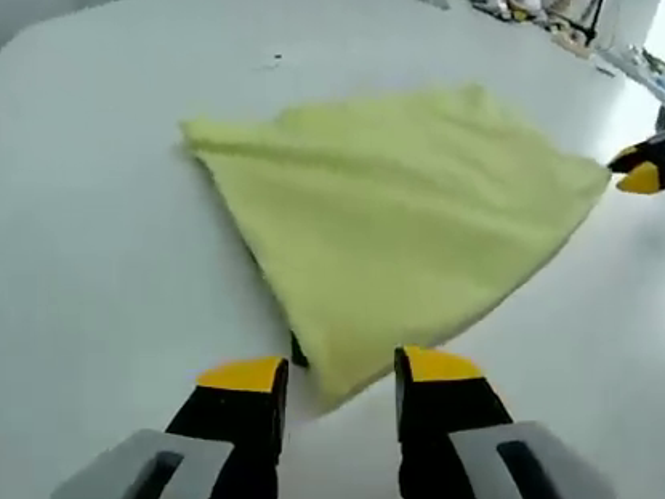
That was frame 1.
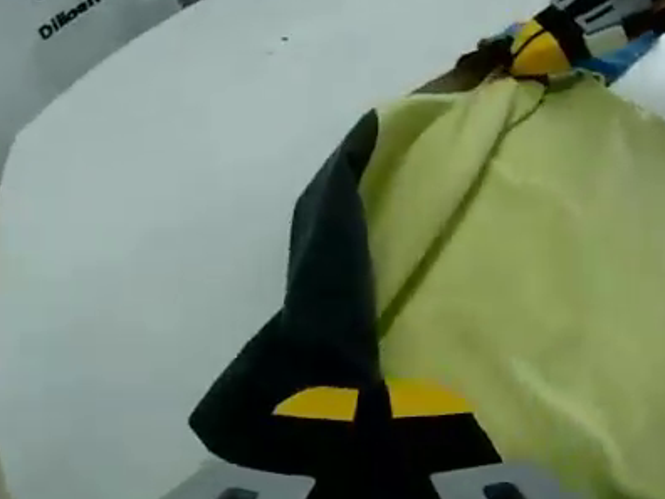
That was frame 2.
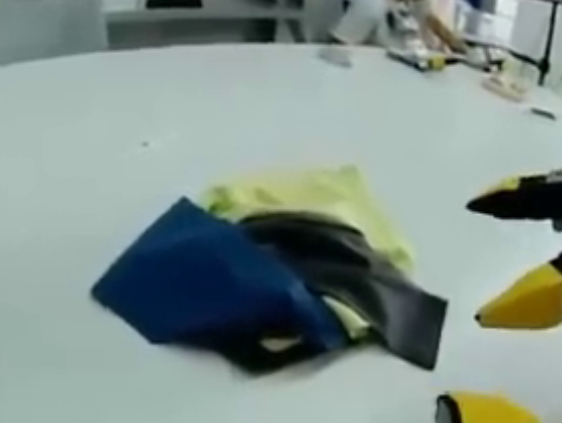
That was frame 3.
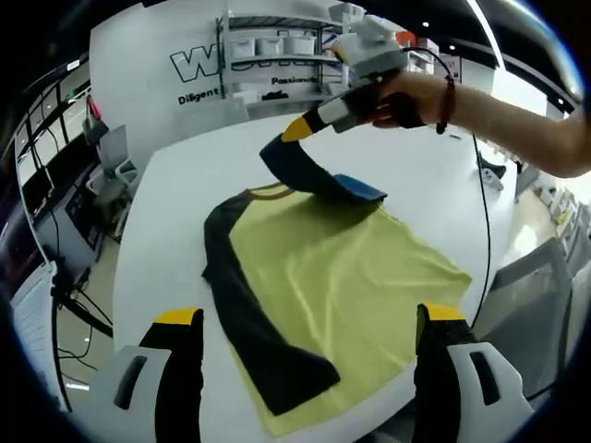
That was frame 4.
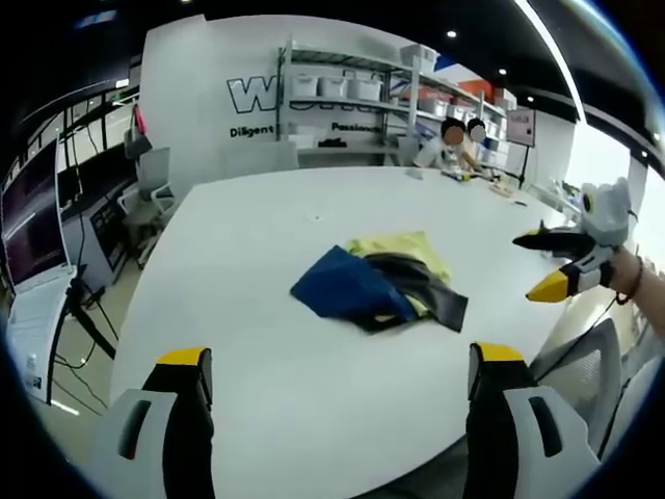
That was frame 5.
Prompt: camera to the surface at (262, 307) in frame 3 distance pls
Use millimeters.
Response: The surface at (262, 307) in frame 3 sits about 295 mm away.

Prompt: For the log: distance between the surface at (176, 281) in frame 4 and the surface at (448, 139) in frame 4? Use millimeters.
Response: Estimated: 1422 mm.

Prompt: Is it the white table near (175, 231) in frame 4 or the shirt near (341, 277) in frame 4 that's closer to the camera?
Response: Should be the shirt.

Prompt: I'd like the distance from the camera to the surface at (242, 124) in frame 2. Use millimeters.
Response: About 302 mm.

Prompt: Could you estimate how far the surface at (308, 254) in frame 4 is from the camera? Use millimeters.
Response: It's 306 mm away.

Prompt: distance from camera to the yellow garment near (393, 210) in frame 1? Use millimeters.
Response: Its depth is about 204 mm.

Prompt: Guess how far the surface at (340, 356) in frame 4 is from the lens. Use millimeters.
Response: Depth: 190 mm.

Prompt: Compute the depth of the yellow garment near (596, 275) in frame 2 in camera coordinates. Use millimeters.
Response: It's roughly 145 mm from the lens.

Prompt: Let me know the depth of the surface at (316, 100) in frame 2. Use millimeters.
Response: The camera is 301 mm from the surface at (316, 100) in frame 2.

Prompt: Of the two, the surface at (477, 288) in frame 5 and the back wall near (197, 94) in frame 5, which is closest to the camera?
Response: The surface at (477, 288) in frame 5 is closest.

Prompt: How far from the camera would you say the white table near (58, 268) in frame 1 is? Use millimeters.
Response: 152 mm.

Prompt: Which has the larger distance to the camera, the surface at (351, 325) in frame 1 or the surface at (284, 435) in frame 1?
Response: The surface at (351, 325) in frame 1 is farther.

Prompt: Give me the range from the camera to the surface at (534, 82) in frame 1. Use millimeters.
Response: 470 mm from the camera.

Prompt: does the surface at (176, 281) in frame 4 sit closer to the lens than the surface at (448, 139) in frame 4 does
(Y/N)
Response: Y

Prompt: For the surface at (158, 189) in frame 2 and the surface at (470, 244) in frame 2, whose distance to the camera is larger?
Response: The surface at (158, 189) in frame 2 is further away.

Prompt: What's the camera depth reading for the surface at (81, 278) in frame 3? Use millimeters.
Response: Close to 342 mm.

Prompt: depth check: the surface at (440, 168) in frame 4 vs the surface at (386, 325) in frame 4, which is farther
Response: It would be the surface at (440, 168) in frame 4.

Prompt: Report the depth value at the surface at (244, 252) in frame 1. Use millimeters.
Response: Depth: 183 mm.

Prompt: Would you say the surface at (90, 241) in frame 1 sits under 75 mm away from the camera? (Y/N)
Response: N

